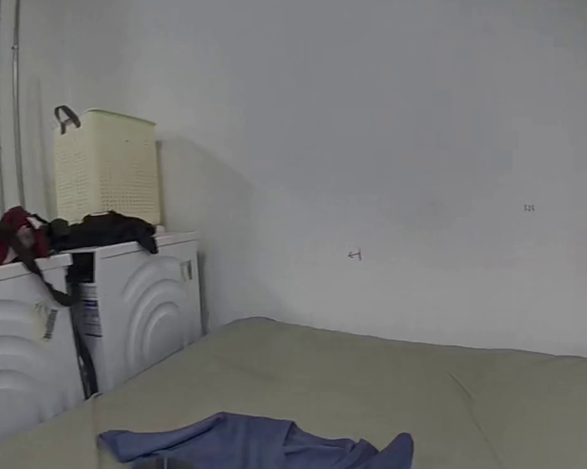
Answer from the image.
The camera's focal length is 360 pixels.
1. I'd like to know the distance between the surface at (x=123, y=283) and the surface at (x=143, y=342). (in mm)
214
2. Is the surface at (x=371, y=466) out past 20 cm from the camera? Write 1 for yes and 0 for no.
1
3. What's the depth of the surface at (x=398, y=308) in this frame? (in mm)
1282
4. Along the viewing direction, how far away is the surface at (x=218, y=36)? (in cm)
141.8
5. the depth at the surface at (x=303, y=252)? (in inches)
54.5
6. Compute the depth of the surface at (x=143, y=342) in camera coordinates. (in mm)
1007
